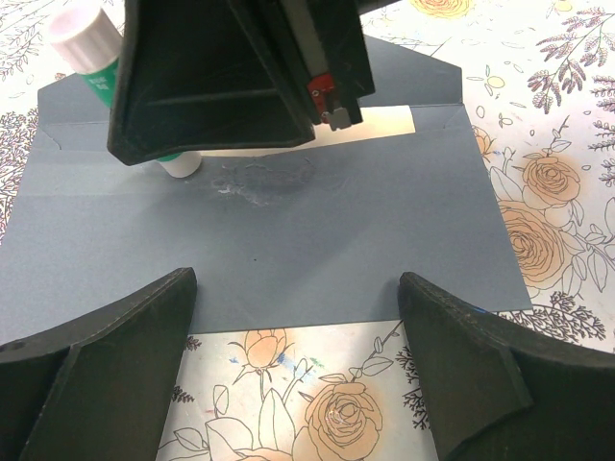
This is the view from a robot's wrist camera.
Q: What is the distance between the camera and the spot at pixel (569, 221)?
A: 6.6 inches
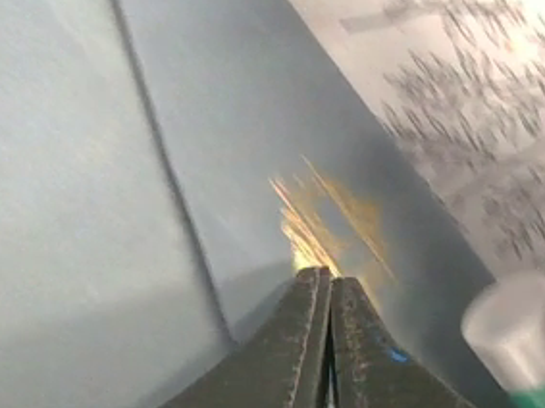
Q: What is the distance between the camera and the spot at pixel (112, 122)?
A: 6.0 inches
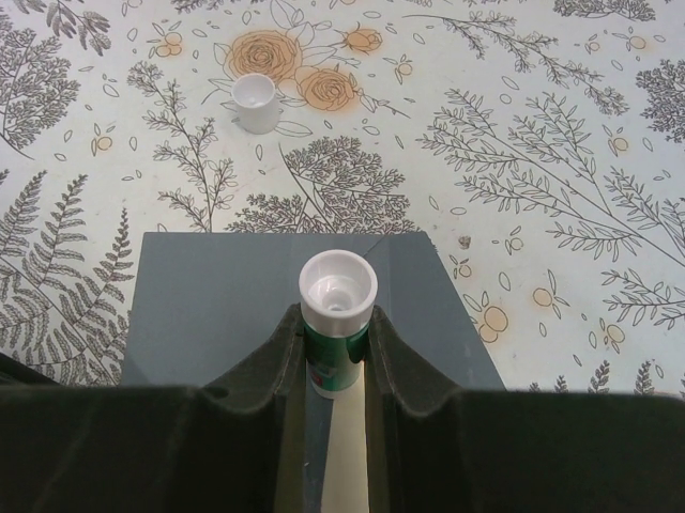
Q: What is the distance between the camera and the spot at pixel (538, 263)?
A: 7.5 inches
